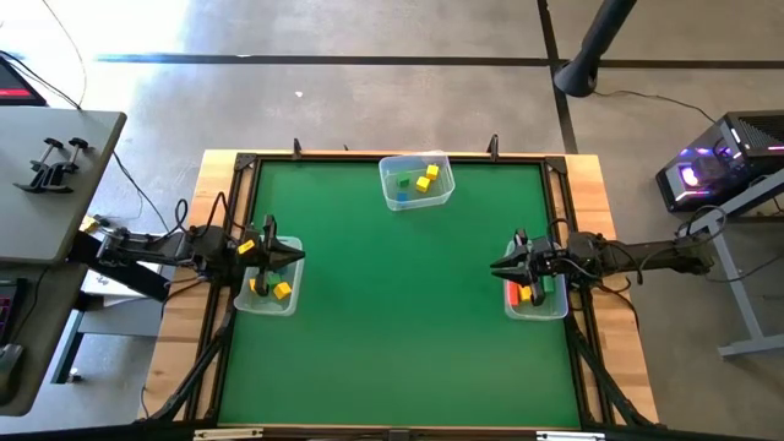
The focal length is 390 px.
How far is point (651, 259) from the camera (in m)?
0.851
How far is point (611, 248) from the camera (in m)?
0.859
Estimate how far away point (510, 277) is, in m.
0.882
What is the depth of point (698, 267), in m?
0.875
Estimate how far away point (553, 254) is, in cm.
86.5
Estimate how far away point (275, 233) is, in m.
0.930
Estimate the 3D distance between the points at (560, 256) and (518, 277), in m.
0.100
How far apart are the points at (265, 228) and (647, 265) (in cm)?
88.5
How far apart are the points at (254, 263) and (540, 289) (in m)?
0.616
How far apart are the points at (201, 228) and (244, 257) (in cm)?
10.5
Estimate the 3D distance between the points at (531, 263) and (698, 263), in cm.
37.7
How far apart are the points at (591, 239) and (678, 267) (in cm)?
30.2
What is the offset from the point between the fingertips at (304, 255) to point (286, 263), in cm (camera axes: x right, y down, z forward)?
-4.1, 1.9, 0.0
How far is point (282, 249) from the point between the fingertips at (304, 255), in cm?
5.0
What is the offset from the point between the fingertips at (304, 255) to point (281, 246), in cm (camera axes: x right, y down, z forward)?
-5.0, -2.0, -1.1
